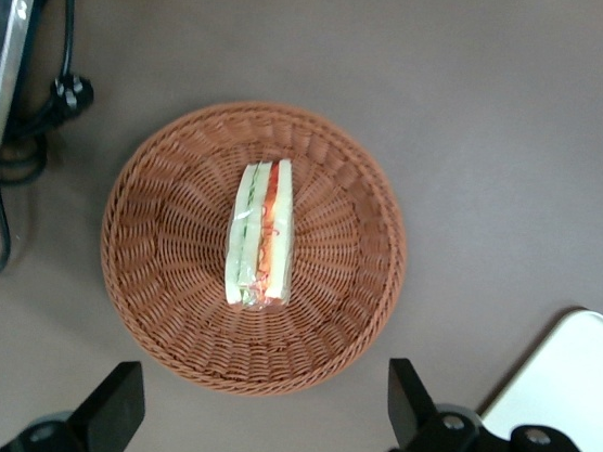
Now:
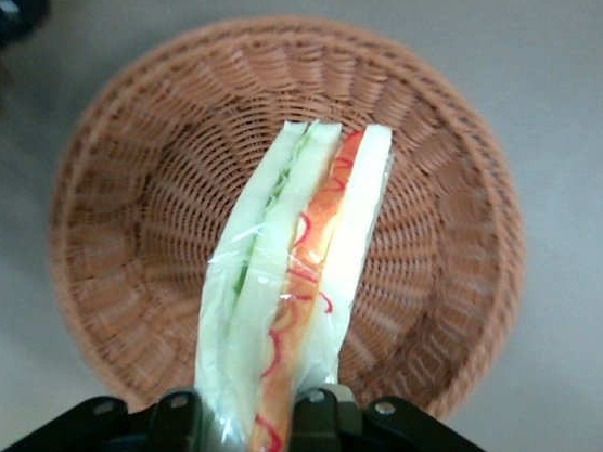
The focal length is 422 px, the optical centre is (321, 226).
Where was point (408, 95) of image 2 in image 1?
[325, 143]
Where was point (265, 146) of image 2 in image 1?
[239, 178]
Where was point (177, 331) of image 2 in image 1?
[185, 309]
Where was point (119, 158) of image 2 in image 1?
[146, 192]
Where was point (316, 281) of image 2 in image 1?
[271, 242]
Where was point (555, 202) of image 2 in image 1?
[431, 202]
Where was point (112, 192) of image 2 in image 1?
[140, 214]
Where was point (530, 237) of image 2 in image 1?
[418, 227]
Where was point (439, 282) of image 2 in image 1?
[360, 259]
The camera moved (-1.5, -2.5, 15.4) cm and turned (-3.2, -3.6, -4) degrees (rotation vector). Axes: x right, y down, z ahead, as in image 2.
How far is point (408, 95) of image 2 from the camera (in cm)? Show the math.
Match in image 1: (325, 143)
Lens distortion: small
Without the rotation = (325, 143) rotated by (3.2, 3.6, 4) degrees = (358, 119)
Shift in x = 358 - 408 = -50 px
Pixels from centre = 358 - 321 = 37 px
Depth = (focal length * move right - pixels from centre * move ahead) / shift = (422 * (-1.5) - 37 * 15.4) / (-50) = (-633 - 569.8) / (-50) = -1202.8 / (-50) = 24.1 cm
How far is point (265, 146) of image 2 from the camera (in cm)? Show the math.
Match in image 1: (239, 178)
Lens distortion: small
Without the rotation = (239, 178) rotated by (3.2, 3.6, 4) degrees = (270, 150)
Shift in x = 270 - 265 = 5 px, too small to triangulate
Depth by eye: about 28.2 cm
